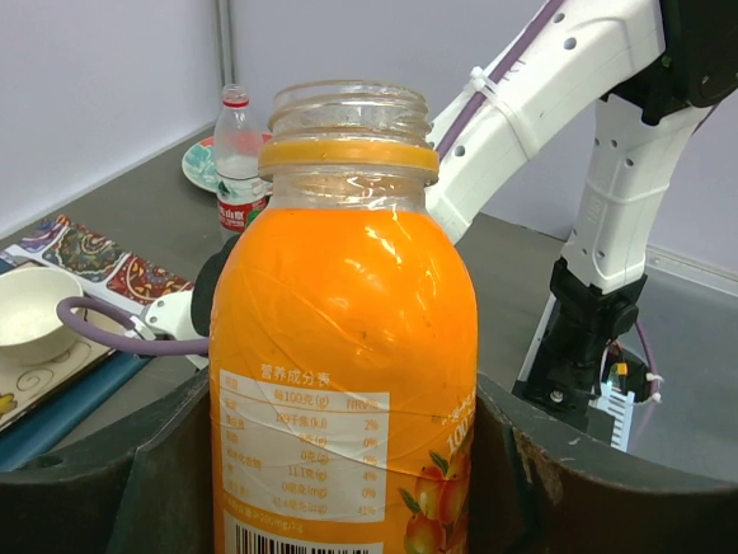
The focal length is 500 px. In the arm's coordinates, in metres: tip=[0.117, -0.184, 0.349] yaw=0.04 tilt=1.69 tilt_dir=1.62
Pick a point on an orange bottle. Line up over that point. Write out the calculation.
Orange bottle: pixel (344, 331)
Spot straight below the gripper: (341, 369)
Error right in the picture ~ -0.001 m
Error up in the picture ~ -0.034 m, ignoring height (the point only appears above the landing spot because of the viewpoint)
Picture right, in the arm's axes = (cos(yaw), sin(yaw)) = (cos(0.04), sin(0.04)) = (0.999, 0.040)
Picture up, in the arm's axes = (-sin(yaw), cos(yaw)) = (-0.040, 0.999)
Move = error right * picture right + error up * picture up = -0.001 * (0.999, 0.040) + (-0.034) * (-0.040, 0.999) = (0.000, -0.034) m
Goal = tip + move = (0.117, -0.184) + (0.000, -0.034) = (0.117, -0.218) m
Length of the move = sqrt(0.000**2 + (-0.034)**2) = 0.034 m
Lined up to begin with (within 0.02 m)? 0.034 >= 0.02, so no
